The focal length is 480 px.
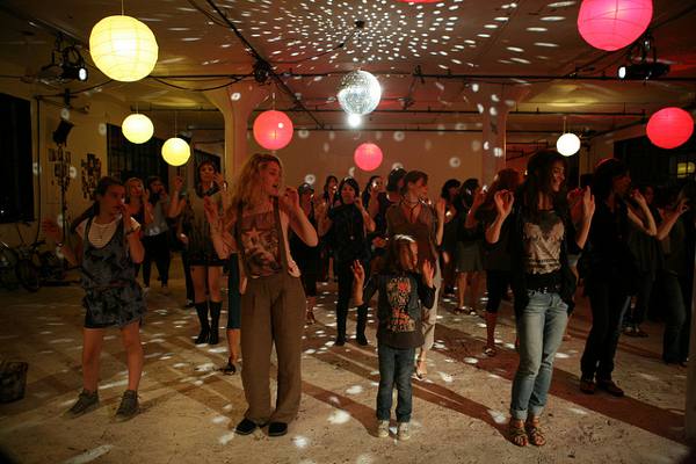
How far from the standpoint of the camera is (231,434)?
2.66 m

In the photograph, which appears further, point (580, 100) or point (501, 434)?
point (580, 100)

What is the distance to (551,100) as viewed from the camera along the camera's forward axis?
10.2m

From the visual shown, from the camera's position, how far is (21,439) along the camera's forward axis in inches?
103

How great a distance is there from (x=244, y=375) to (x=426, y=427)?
1079 millimetres

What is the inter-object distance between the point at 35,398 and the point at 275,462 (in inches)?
73.1

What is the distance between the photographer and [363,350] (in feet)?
13.6

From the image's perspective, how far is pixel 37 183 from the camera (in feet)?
27.3

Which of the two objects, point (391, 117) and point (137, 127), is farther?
point (391, 117)

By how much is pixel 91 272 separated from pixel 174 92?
7.86 metres

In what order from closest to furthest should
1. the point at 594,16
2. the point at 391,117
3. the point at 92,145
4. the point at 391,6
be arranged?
1. the point at 594,16
2. the point at 391,6
3. the point at 92,145
4. the point at 391,117

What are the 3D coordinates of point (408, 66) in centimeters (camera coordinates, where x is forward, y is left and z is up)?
(752, -95, 259)

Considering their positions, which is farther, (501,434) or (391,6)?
(391,6)

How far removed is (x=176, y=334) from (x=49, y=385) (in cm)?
135

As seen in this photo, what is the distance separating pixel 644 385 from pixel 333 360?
228 centimetres

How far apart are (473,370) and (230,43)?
523 cm

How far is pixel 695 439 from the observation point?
2.62 meters

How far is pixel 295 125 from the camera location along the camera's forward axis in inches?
543

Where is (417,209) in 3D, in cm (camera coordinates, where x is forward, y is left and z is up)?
(312, -45, 15)

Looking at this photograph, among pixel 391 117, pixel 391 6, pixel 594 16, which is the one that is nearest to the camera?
pixel 594 16

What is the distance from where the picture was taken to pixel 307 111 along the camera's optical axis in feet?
35.1

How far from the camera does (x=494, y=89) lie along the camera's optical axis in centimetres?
832

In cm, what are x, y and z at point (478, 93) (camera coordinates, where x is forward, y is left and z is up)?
(839, -228, 242)
